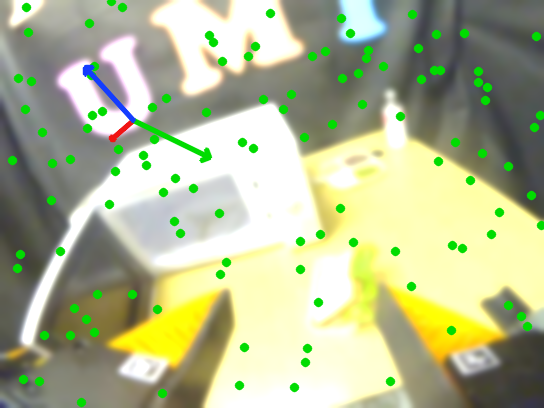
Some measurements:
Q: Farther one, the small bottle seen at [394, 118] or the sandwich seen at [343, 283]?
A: the small bottle
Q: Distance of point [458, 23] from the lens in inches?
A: 25.4 in
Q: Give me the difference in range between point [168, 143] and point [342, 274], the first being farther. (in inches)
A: 10.9 in
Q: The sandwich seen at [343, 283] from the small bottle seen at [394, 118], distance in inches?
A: 22.3 in
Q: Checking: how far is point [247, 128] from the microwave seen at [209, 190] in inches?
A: 10.1 in
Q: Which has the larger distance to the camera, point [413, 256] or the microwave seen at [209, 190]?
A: the microwave seen at [209, 190]
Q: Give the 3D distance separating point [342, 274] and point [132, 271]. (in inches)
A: 16.6 in
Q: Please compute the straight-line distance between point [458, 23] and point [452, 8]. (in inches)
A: 2.8 in
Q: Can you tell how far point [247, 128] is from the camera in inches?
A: 22.3 in
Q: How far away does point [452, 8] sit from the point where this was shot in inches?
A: 23.8 in
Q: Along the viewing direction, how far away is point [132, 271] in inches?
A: 21.0 in
